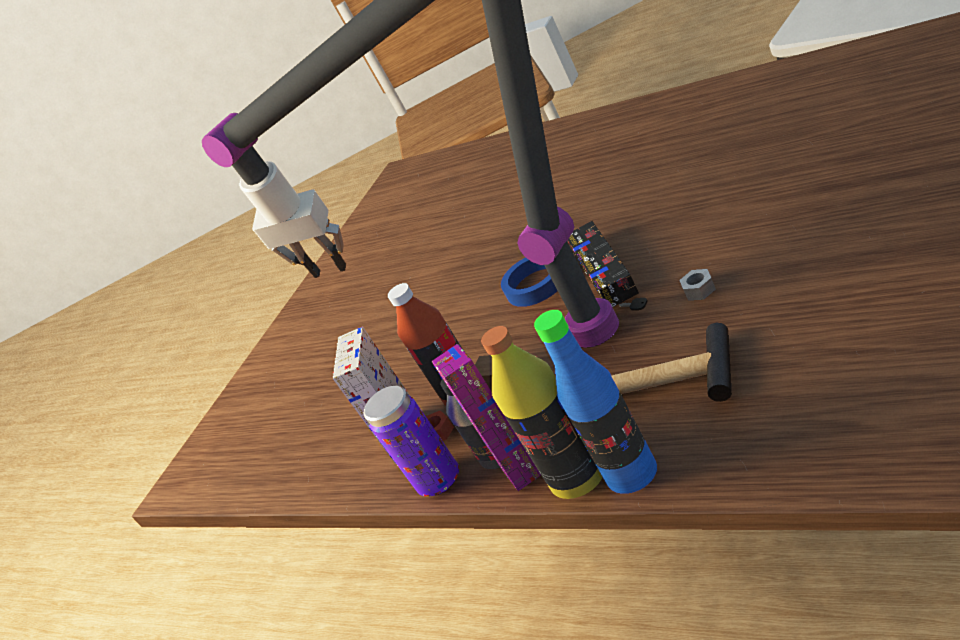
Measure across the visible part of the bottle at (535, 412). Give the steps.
True span ≈ 5.8 cm
Edge pixels: (512, 427), (558, 399)
Span in the image = √((558 - 512)² + (427 - 399)²) = 54 px
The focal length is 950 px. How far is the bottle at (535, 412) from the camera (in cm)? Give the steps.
Distance = focal length × true span / span in the image = 950 × 5.8 / 54 = 102.0 cm
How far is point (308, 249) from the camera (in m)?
3.57
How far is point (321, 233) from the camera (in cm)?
141.6
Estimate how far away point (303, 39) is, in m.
3.87
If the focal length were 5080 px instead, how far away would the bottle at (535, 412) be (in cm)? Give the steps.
Distance = focal length × true span / span in the image = 5080 × 5.8 / 54 = 545.6 cm
